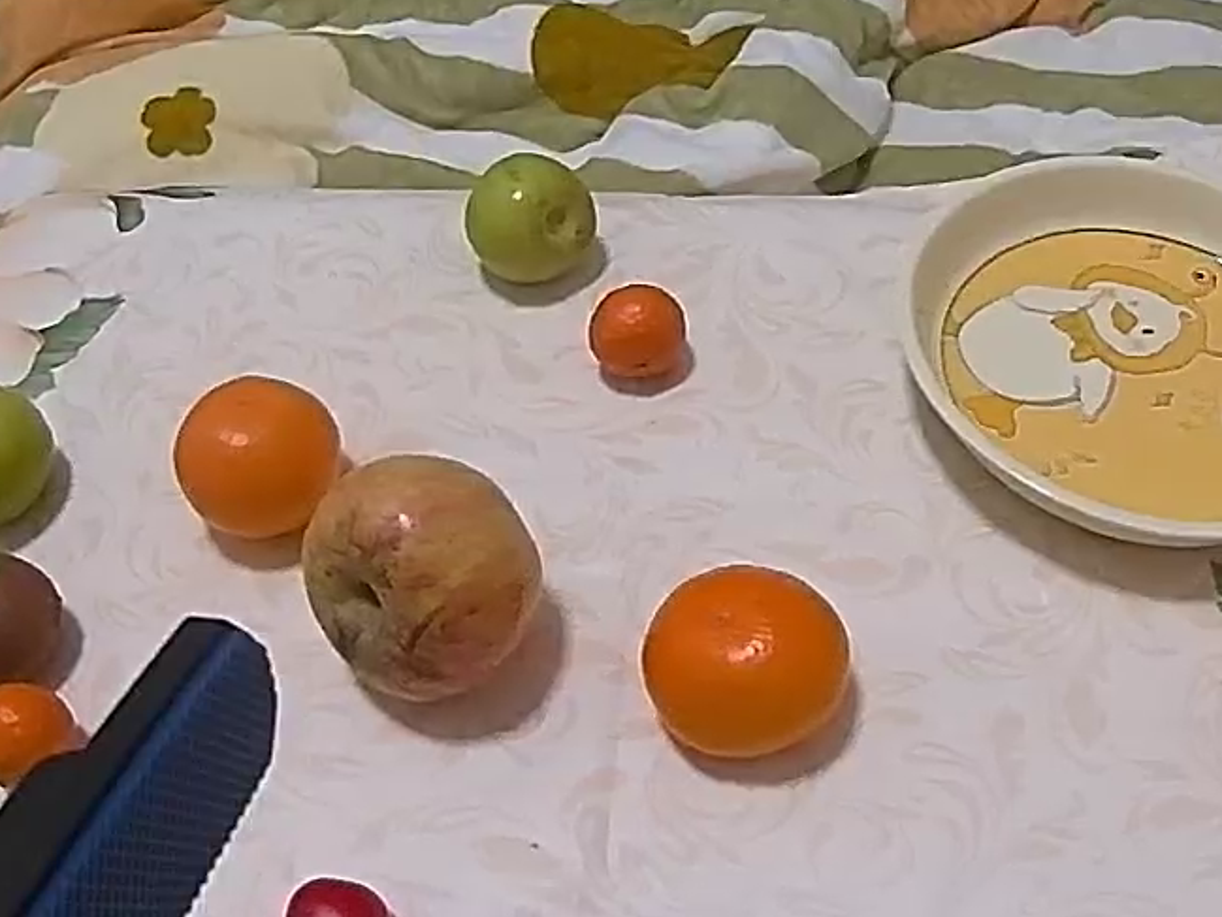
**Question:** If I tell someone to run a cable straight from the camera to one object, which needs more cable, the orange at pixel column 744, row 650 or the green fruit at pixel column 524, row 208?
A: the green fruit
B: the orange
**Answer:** A: the green fruit

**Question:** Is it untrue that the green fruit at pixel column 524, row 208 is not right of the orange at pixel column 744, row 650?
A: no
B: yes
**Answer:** A: no

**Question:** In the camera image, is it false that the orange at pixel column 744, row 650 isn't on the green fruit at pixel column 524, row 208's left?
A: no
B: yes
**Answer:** A: no

